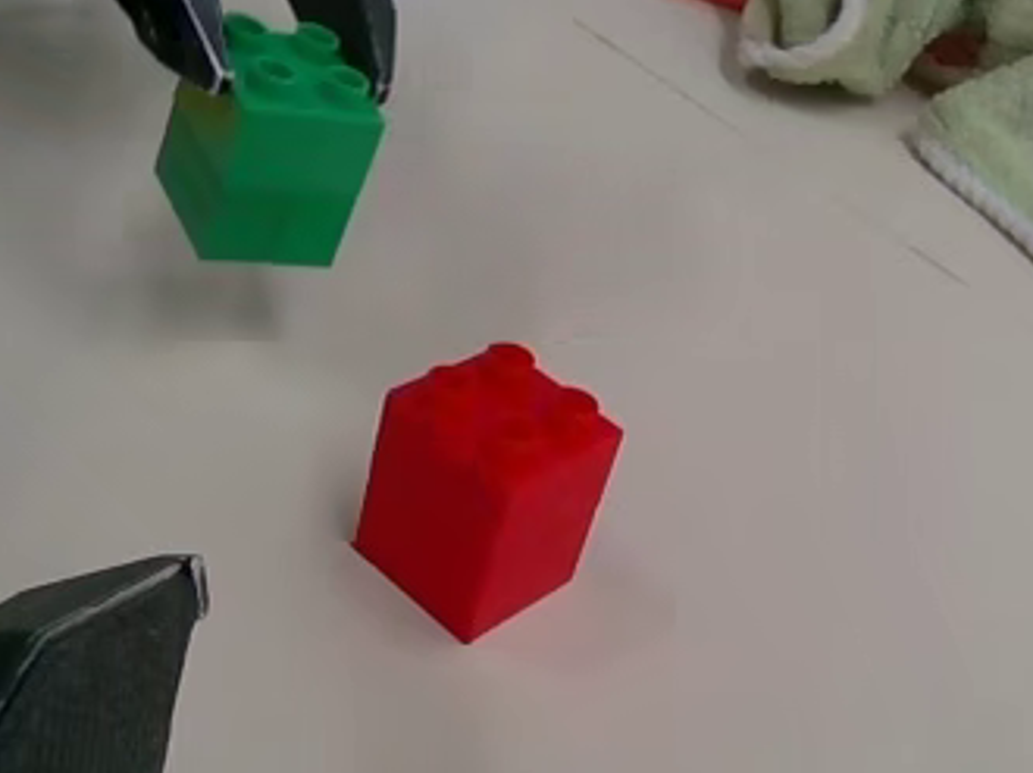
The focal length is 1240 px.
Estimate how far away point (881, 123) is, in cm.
51.6
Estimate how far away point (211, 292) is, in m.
0.285
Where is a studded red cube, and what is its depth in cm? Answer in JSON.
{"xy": [493, 458], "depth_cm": 20.7}
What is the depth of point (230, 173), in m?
0.240
